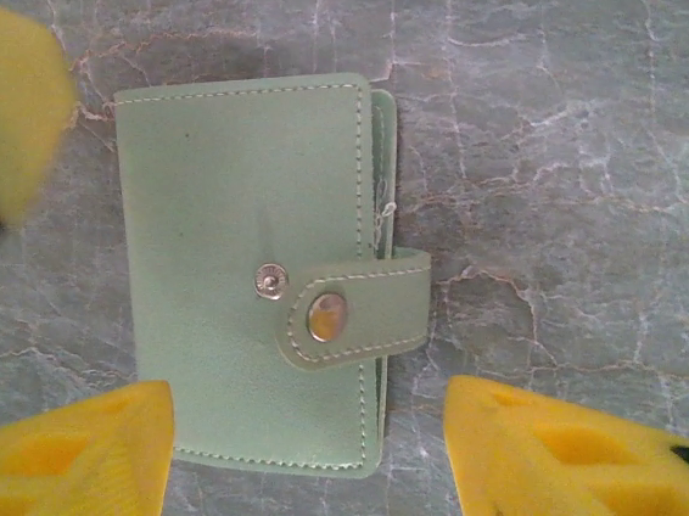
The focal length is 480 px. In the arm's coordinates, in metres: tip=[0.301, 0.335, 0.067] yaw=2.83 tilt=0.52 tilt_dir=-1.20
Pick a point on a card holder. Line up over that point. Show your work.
Card holder: at (245, 285)
Where the gripper would land: (346, 351)
Offset right in the image: about -0.028 m
Offset up in the image: about 0.015 m
Image right, in the arm's axes = (cos(yaw), sin(yaw)) = (cos(2.83), sin(2.83)) = (-0.952, 0.307)
Image up, in the arm's axes = (-sin(yaw), cos(yaw)) = (-0.307, -0.952)
Move = offset right * image right + offset up * image up = -0.028 * (-0.952, 0.307) + 0.015 * (-0.307, -0.952) = (0.022, -0.023) m
New position = tip + move = (0.301, 0.335) + (0.022, -0.023) = (0.323, 0.312) m
Distance to move = sqrt(0.022^2 + (-0.023)^2) = 0.032 m
Lined up already (within 0.02 m)? 0.032 >= 0.02, so no
